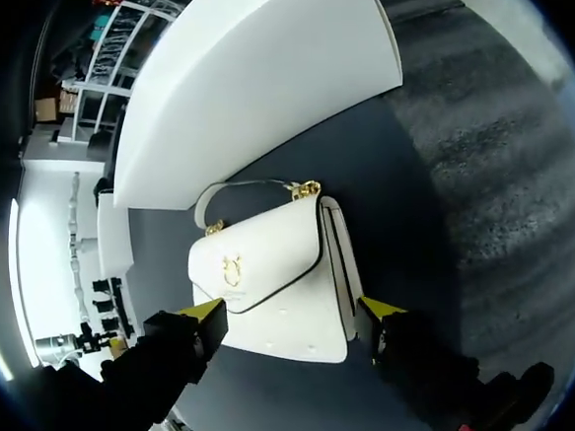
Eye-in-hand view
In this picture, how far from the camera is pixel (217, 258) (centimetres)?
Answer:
~20.3 cm.
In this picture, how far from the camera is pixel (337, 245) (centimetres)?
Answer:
~14.7 cm.
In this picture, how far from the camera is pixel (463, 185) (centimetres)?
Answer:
~12.7 cm.
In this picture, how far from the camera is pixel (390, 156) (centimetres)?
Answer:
~16.6 cm.
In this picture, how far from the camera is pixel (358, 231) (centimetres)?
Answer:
~18.3 cm.
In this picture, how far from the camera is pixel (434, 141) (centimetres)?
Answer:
~14.1 cm.
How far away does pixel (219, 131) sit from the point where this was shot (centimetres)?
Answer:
~19.1 cm.
